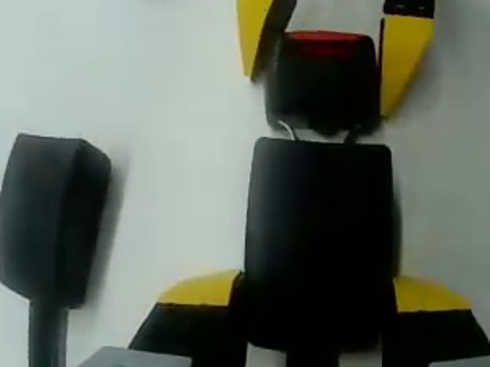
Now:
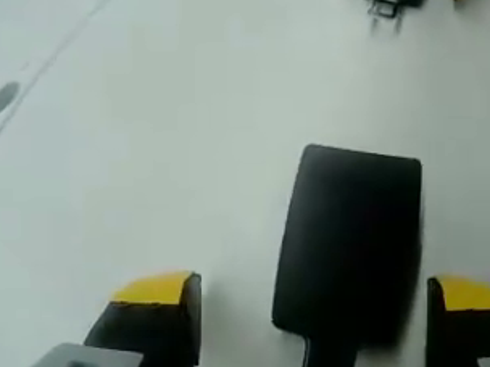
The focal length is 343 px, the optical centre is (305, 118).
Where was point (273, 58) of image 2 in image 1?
[66, 31]
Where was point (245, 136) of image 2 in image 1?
[29, 107]
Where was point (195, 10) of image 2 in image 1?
out of view
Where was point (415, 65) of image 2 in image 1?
[185, 12]
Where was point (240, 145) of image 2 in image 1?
[25, 116]
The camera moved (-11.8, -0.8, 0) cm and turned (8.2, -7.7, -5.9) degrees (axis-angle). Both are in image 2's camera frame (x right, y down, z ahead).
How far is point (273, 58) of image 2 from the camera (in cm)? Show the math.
Match in image 1: (66, 31)
Lens distortion: too large to triangulate
Estimated depth ≈ 23.0 cm
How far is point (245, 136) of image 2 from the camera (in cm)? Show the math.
Match in image 1: (29, 107)
Lens distortion: too large to triangulate
Estimated depth ≈ 18.9 cm
